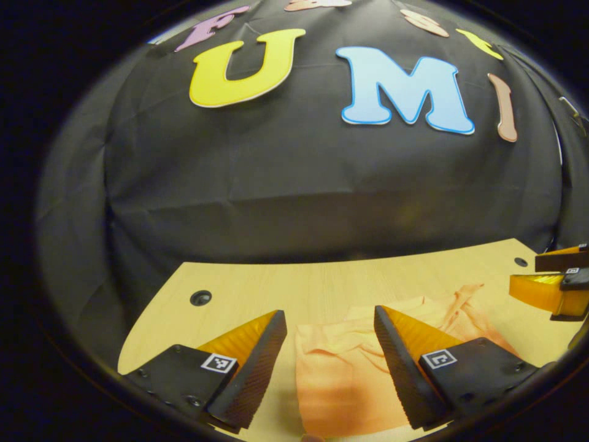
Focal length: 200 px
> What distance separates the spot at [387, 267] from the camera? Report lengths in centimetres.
40.5 cm
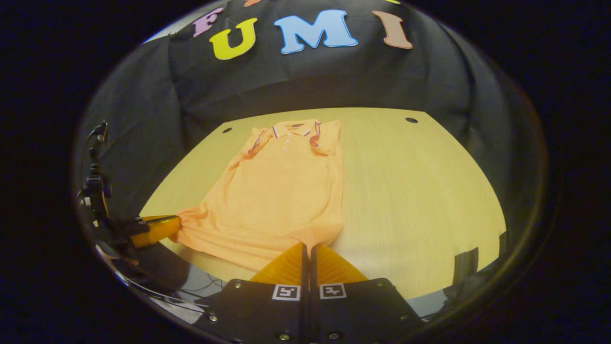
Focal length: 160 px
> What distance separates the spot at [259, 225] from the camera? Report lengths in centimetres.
25.0 cm
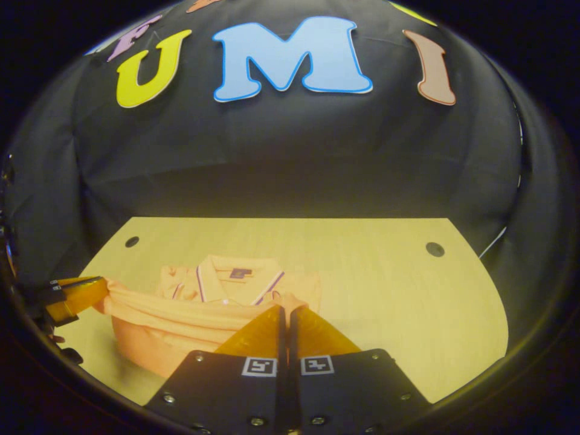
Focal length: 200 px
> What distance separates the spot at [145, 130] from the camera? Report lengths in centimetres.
39.4 cm
